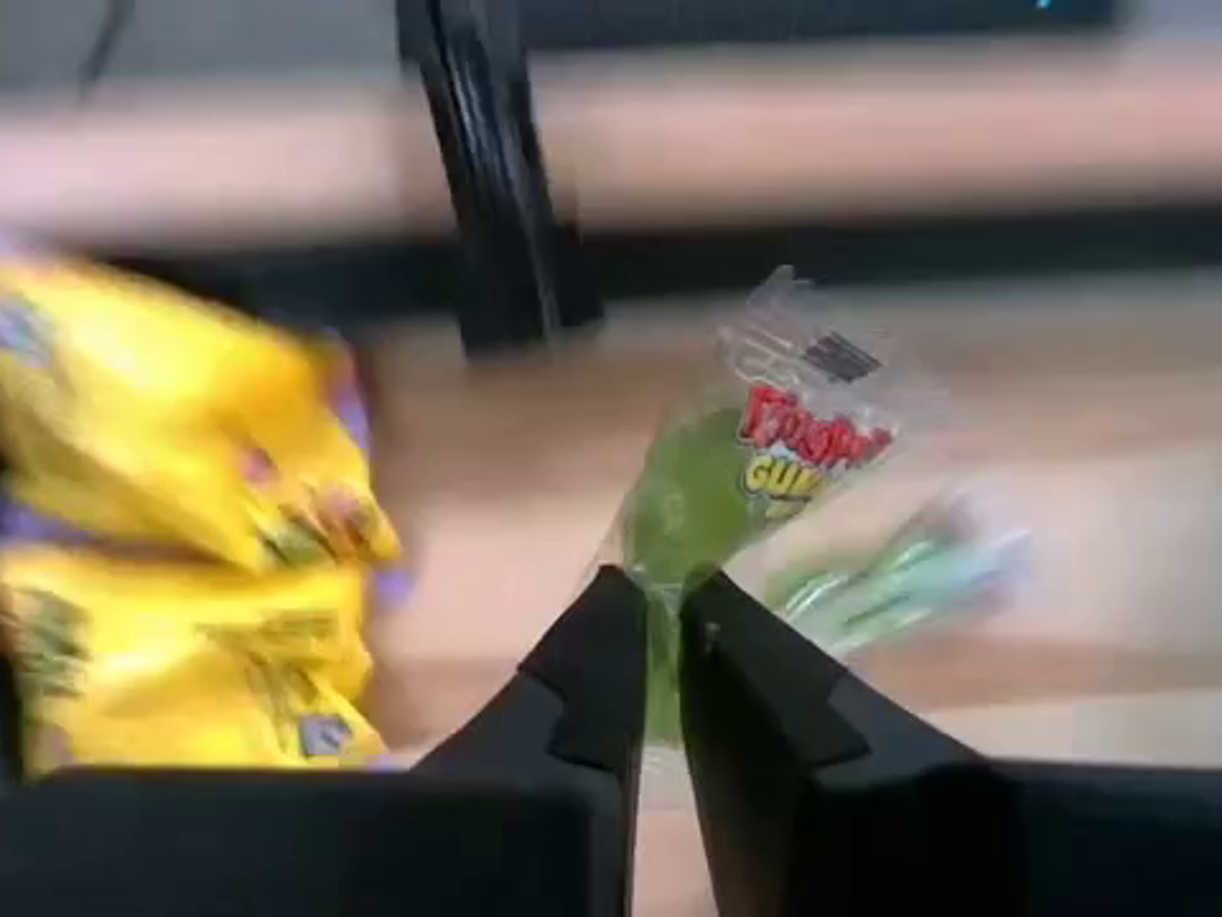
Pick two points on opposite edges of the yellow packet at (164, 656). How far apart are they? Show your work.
Physical size ≈ 6.9 cm
Edges: (13, 660), (366, 653)
Apparent size = √((366 - 13)² + (660 - 653)²) = 353 px
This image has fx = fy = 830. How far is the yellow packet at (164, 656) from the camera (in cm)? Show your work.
Distance from the camera = focal length × physical size / apparent size = 830 × 6.9 / 353 = 16.2 cm
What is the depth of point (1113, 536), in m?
0.188
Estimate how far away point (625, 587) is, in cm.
9.7
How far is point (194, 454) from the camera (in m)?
0.145
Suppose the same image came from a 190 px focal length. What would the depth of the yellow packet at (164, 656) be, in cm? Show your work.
Distance from the camera = focal length × physical size / apparent size = 190 × 6.9 / 353 = 3.7 cm
